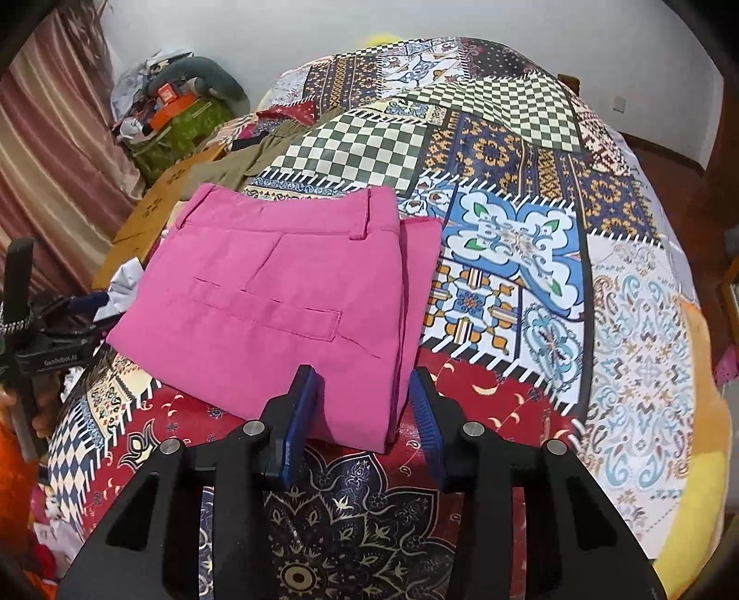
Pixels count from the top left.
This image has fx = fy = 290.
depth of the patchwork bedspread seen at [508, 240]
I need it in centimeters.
In camera coordinates, the patchwork bedspread seen at [508, 240] has a depth of 21.6 cm.

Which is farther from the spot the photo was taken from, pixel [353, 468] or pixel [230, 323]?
Between pixel [353, 468] and pixel [230, 323], the greater distance from the camera belongs to pixel [230, 323].

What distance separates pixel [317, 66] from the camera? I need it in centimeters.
The distance from the camera to pixel [317, 66] is 55.1 cm.

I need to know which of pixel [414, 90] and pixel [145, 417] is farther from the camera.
Comparing pixel [145, 417] and pixel [414, 90], the more distant object is pixel [414, 90].

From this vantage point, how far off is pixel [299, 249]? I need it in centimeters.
The range from the camera to pixel [299, 249] is 16.9 cm.

